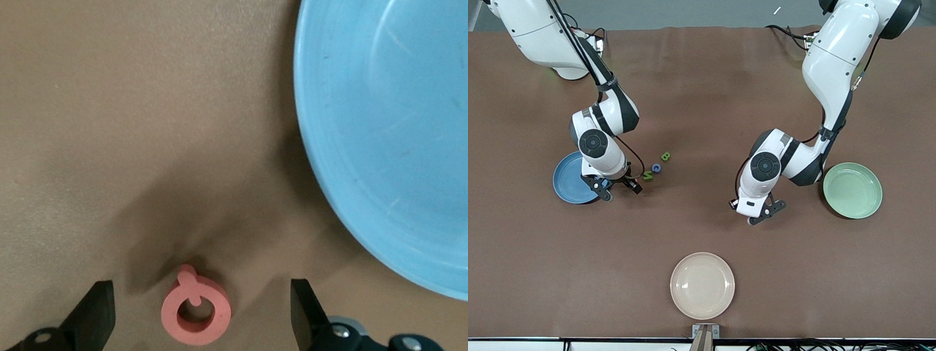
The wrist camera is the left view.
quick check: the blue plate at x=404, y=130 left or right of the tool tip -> Right
